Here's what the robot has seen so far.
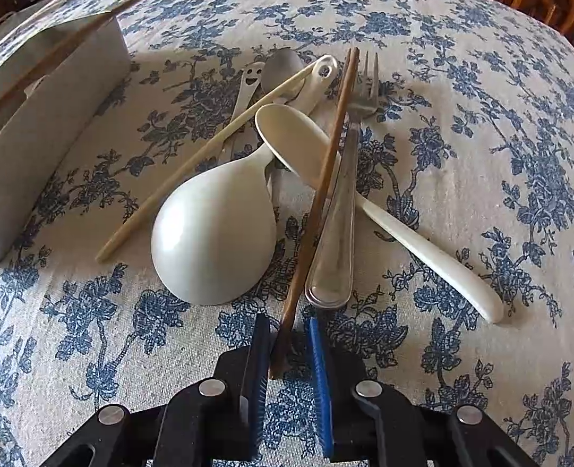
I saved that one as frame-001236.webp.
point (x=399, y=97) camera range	0.200 m
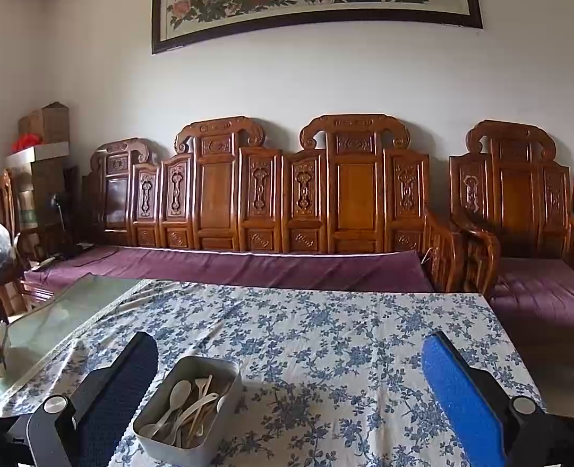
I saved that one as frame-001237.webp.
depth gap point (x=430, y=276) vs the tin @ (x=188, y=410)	0.752 m
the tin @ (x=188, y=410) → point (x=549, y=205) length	1.691 m
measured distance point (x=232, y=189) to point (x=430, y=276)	1.019 m
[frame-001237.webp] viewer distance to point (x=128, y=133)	1.784 m
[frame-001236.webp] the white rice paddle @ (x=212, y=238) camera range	0.123 m
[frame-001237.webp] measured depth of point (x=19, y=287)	1.451 m
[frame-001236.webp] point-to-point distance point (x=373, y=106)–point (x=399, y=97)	0.026 m
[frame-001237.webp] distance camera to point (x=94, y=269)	1.420 m
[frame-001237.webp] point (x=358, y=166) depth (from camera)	1.468 m
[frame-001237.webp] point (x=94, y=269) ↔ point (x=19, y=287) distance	0.656 m
